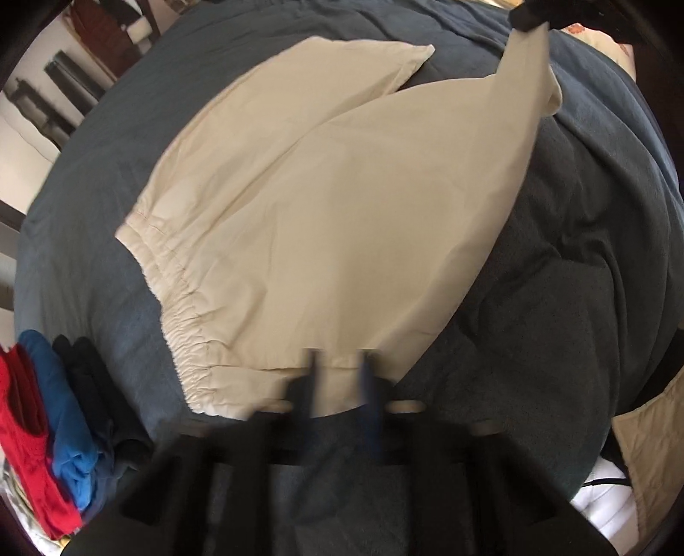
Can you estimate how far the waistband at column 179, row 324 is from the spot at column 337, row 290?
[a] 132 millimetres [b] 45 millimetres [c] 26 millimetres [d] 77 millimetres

a

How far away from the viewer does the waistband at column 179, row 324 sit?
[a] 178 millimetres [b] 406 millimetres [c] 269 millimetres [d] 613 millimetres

a

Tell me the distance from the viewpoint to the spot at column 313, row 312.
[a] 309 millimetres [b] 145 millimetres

b

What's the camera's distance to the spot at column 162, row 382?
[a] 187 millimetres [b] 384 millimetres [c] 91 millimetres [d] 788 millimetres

a

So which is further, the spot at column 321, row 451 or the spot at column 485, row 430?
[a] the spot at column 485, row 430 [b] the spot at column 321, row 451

b

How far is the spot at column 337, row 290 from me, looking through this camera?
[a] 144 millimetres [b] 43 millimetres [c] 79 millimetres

a

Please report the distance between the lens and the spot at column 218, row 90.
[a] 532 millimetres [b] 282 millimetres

b

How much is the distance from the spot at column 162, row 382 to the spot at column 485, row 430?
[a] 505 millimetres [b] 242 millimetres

b

